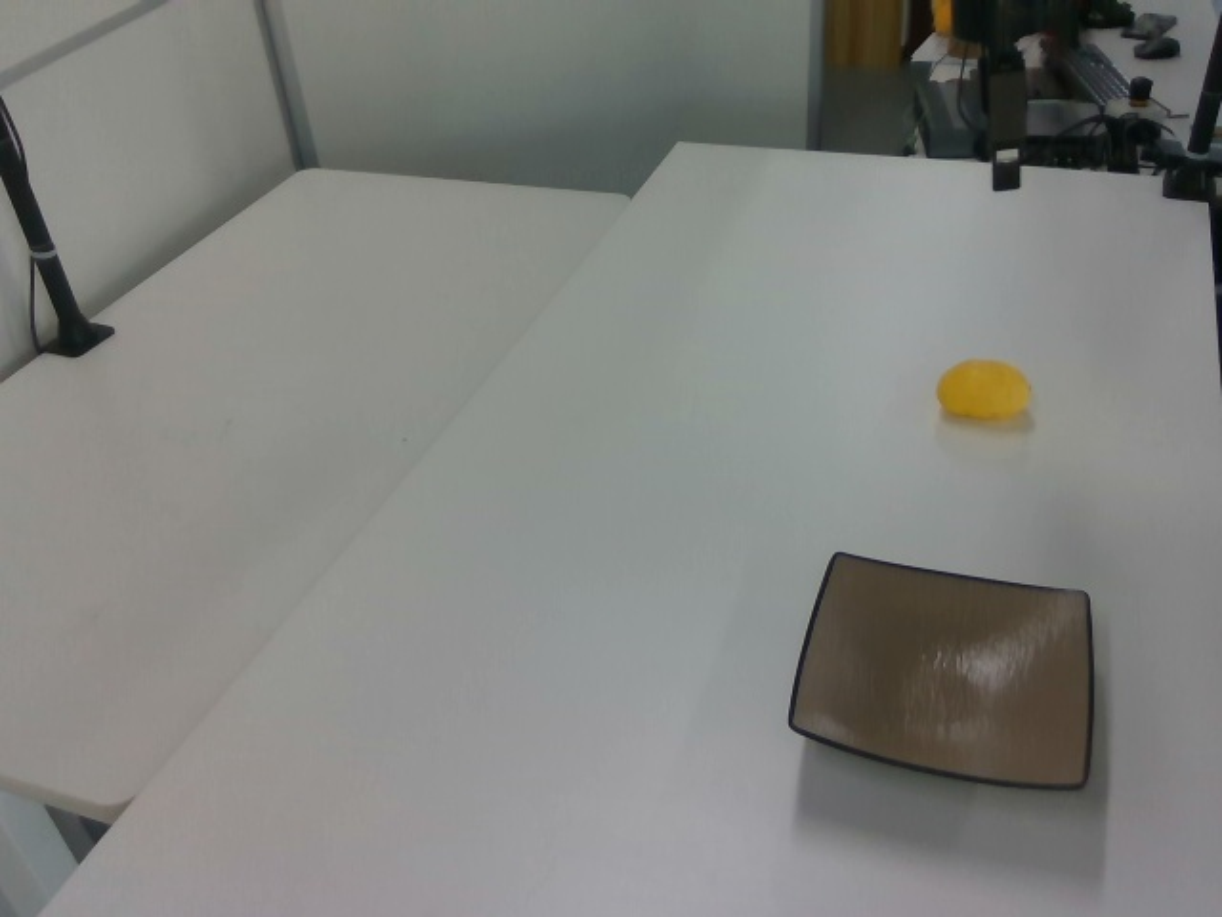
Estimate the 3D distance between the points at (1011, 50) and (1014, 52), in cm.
0.4
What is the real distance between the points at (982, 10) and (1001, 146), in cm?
10.3
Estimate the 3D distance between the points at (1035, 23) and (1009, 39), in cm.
2.3
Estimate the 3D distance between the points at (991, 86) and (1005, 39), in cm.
4.3
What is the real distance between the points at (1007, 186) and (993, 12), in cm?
13.6
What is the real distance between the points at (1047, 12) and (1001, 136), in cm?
10.2
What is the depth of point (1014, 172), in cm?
93.4
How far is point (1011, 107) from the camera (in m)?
0.893
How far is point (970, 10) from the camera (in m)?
0.900
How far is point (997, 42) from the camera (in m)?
0.902
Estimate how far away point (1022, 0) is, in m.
0.885
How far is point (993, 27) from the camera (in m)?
0.897
